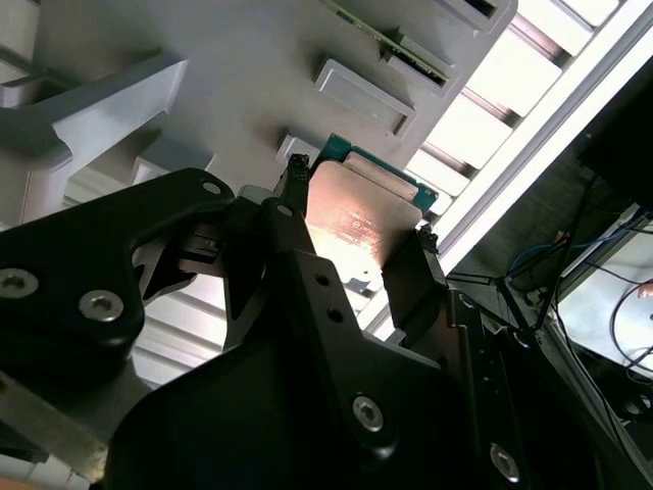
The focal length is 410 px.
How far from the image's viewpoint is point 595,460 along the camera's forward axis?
0.080 metres

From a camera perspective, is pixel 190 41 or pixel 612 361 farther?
pixel 612 361

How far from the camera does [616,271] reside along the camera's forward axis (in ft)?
3.858

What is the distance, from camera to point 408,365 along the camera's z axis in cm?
8.5

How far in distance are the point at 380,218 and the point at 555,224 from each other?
51.64 inches

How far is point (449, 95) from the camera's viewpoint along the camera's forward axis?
230 millimetres

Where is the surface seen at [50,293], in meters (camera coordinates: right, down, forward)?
(-0.042, 0.008, 0.062)

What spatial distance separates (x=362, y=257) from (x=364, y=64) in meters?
0.124

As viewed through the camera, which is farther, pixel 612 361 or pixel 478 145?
pixel 612 361

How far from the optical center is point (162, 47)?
0.221m

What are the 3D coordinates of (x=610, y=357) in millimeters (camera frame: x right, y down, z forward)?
(990, 397, 1386)

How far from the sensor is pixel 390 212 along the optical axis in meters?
0.146

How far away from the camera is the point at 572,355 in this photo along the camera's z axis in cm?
108.5

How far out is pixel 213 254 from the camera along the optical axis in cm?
10.9

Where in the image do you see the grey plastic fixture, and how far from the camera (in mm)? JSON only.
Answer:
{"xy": [236, 92], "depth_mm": 233}

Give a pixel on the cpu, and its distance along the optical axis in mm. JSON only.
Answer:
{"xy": [357, 218], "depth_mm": 147}

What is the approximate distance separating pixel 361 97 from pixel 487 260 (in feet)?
4.073

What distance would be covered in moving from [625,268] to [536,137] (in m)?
1.197

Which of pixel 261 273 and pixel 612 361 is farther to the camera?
pixel 612 361
